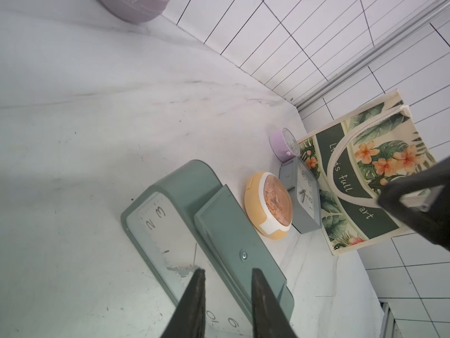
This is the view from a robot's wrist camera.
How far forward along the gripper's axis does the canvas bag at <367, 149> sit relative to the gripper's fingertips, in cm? 29 centimeters
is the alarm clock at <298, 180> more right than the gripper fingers Yes
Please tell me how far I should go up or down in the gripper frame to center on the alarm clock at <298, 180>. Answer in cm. 11 centimeters down
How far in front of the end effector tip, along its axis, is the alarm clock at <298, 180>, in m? 0.28 meters
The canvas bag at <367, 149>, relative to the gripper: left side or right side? Right
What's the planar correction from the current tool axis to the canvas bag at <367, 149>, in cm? 29 centimeters right, then 5 centimeters down
